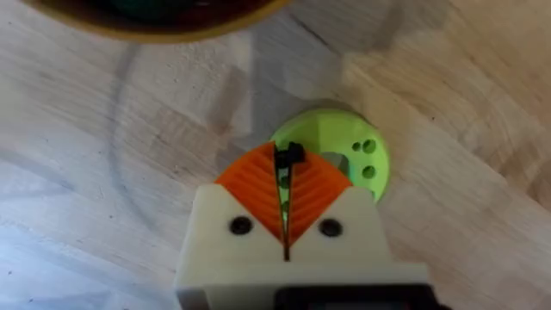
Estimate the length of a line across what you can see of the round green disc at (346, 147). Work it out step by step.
Actual size: about 7.6 cm
Edges: (293, 118), (389, 170)
Size in the image = sqrt((389 - 293)^2 + (170 - 118)^2) = 109 px
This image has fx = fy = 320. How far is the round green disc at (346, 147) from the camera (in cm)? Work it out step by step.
Depth = focal length * actual size / size in the image = 320 * 7.6 / 109 = 22.3 cm
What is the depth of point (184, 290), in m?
0.112
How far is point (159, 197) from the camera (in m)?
0.228
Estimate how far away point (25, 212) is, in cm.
22.3
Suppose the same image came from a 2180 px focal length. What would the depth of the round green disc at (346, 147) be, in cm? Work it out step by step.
Depth = focal length * actual size / size in the image = 2180 * 7.6 / 109 = 152.0 cm
